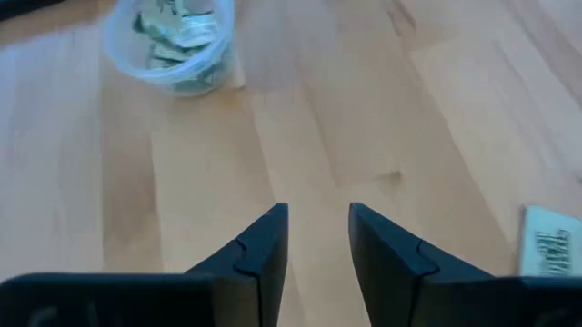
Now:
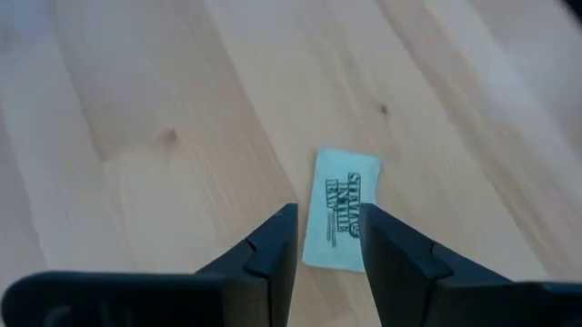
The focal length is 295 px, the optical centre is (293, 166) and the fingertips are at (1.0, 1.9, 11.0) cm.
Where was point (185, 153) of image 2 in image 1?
[408, 192]
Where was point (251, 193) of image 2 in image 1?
[464, 231]
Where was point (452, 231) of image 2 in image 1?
out of view
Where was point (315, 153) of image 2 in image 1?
[523, 209]
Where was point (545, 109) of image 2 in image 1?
out of view
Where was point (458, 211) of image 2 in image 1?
out of view
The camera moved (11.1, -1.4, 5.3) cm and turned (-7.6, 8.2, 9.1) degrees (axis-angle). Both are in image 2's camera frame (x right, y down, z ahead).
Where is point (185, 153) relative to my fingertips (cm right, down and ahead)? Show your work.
In image 1: (408, 192)
Lens distortion: small
Without the rotation = (408, 192) rotated by (7.6, -8.2, -9.1) degrees = (361, 138)
Parallax in x = 361 - 185 = 176 px
Pixels from centre = 361 - 293 = 68 px
Depth = (focal length × move right - pixels from centre × move ahead) / parallax = (295 × 11.1 - 68 × 5.3) / 176 = (3274.5 - 360.4) / 176 = 2914.1 / 176 = 16.6 cm
Right of the camera = (x - centre x) × depth / focal length = (185 - 293) × 16.6 / 295 = -6.1 cm
Down from the camera = (y - centre y) × depth / focal length = (153 - 166) × 16.6 / 295 = -0.7 cm
Offset = (right, down, depth) - fingertips = (-6.1, -0.7, 16.6) - (1.0, 1.9, 11.0) = (-7.1, -2.6, 5.6) cm
Between the fingers? no
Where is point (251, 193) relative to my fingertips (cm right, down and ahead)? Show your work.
In image 1: (464, 231)
Lens distortion: small
Without the rotation = (464, 231) rotated by (7.6, -8.2, -9.1) degrees = (414, 166)
Parallax in x = 414 - 251 = 163 px
Pixels from centre = 414 - 293 = 121 px
Depth = (focal length × move right - pixels from centre × move ahead) / parallax = (295 × 11.1 - 121 × 5.3) / 163 = (3274.5 - 641.3) / 163 = 2633.2 / 163 = 16.2 cm
Right of the camera = (x - centre x) × depth / focal length = (251 - 293) × 16.2 / 295 = -2.3 cm
Down from the camera = (y - centre y) × depth / focal length = (193 - 166) × 16.2 / 295 = 1.5 cm
Offset = (right, down, depth) - fingertips = (-2.3, 1.5, 16.2) - (1.0, 1.9, 11.0) = (-3.3, -0.4, 5.2) cm
Between the fingers? no
